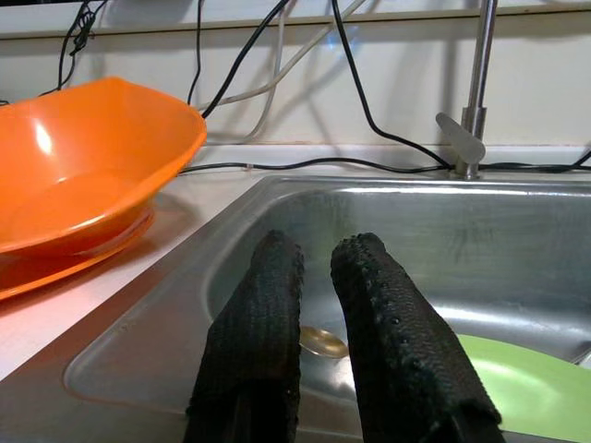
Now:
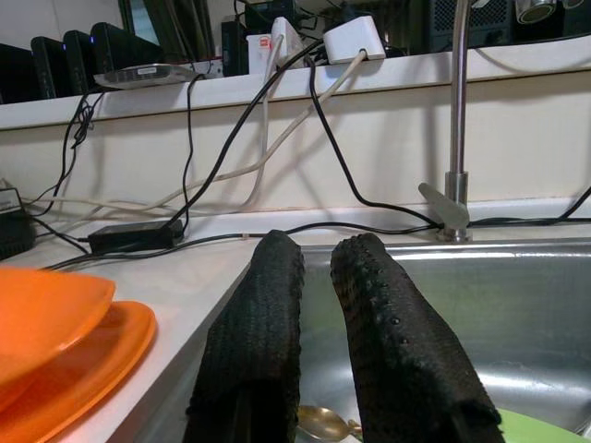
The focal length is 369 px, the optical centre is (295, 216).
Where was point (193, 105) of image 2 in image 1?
[203, 20]
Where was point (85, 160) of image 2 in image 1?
[84, 77]
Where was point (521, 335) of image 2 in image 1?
[523, 276]
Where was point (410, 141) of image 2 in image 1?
[428, 77]
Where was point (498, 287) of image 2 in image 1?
[506, 226]
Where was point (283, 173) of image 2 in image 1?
[293, 103]
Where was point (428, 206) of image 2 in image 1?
[439, 147]
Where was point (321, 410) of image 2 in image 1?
[321, 331]
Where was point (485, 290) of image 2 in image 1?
[493, 228]
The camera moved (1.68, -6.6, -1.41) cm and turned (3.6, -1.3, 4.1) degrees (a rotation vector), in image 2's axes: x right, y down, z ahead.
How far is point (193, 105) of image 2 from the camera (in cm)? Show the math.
Match in image 1: (203, 20)
Lens distortion: small
Without the rotation = (203, 20) rotated by (-3.6, 1.3, -4.1) degrees = (202, 56)
Parallax in y = 56 - 105 = -49 px
Pixels from centre = 56 - 216 = -160 px
Depth = (focal length · move down - pixels from centre · move ahead) / parallax = (369 · (-6.6) - (-160) · (-1.41)) / (-49) = (-2435.4 - 225.6) / (-49) = -2661 / (-49) = 54.3 cm
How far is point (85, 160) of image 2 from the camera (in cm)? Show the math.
Match in image 1: (84, 77)
Lens distortion: small
Without the rotation = (84, 77) rotated by (-3.6, 1.3, -4.1) degrees = (91, 119)
Parallax in y = 119 - 160 = -41 px
Pixels from centre = 119 - 216 = -97 px
Depth = (focal length · move down - pixels from centre · move ahead) / parallax = (369 · (-6.6) - (-97) · (-1.41)) / (-41) = (-2435.4 - 136.77) / (-41) = -2572.17 / (-41) = 62.7 cm
